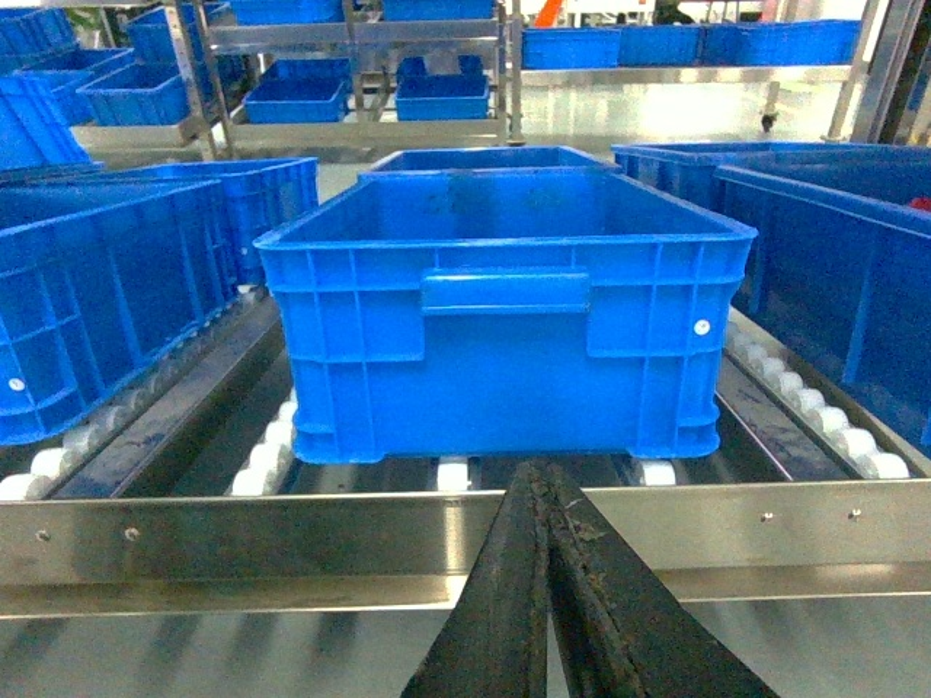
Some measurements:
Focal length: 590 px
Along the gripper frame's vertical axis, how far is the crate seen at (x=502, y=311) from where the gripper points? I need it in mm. You'd move 86 mm down.
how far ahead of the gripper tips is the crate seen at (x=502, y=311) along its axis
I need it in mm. Looks like 251 mm.
